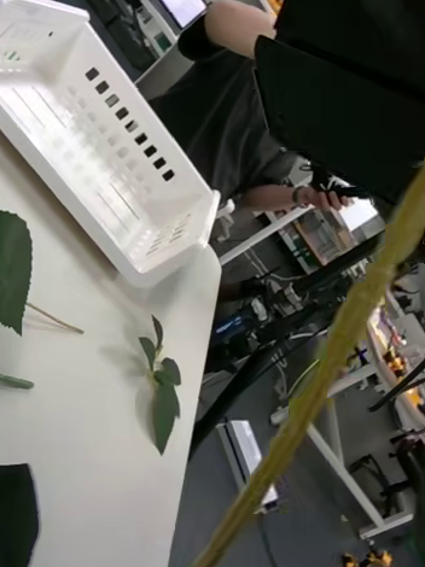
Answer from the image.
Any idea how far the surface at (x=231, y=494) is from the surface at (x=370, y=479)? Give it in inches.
70.1 inches
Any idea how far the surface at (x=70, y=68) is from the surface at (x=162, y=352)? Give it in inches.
18.9 inches
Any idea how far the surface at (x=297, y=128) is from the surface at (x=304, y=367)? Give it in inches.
144.4 inches
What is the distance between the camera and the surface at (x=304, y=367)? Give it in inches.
143.3 inches
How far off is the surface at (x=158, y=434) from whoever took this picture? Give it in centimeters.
51.3 centimeters
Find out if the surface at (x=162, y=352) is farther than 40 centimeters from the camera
yes
